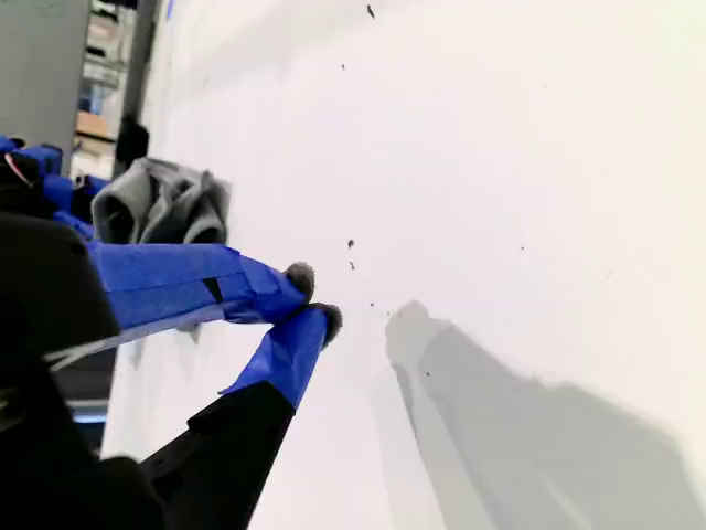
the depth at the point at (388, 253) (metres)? 0.159 metres
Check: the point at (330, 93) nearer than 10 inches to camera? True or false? true
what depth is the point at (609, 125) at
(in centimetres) 10.2 centimetres
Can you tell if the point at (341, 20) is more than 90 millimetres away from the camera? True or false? true
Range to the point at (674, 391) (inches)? 3.4 inches
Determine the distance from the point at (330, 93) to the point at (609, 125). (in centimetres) 12.9 centimetres
